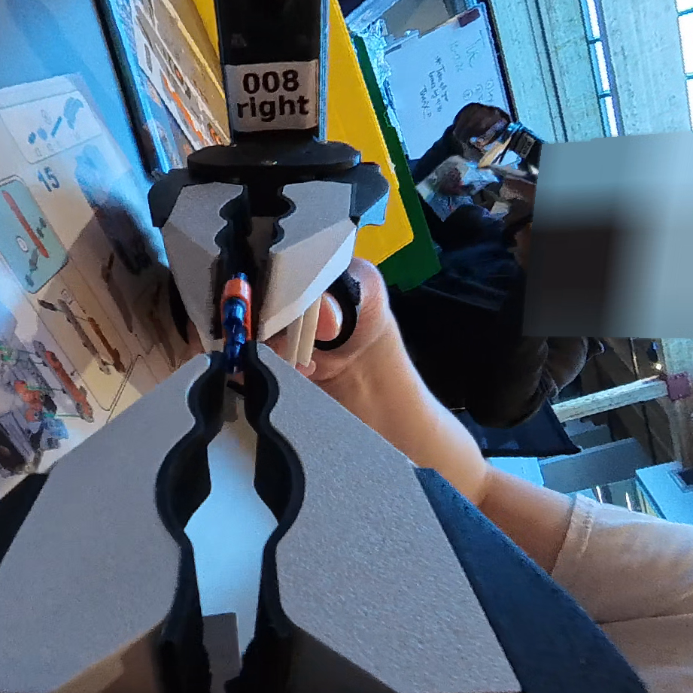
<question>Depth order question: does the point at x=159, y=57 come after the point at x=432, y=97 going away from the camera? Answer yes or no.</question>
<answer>no</answer>
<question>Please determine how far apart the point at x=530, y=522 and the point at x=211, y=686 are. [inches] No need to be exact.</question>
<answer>13 inches</answer>
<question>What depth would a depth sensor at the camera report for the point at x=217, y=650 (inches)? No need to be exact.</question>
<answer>7 inches</answer>
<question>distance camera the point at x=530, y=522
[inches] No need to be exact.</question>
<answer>18 inches</answer>
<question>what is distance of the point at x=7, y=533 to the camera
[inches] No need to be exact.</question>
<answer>3 inches</answer>
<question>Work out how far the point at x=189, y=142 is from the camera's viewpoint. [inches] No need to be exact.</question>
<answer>14 inches</answer>
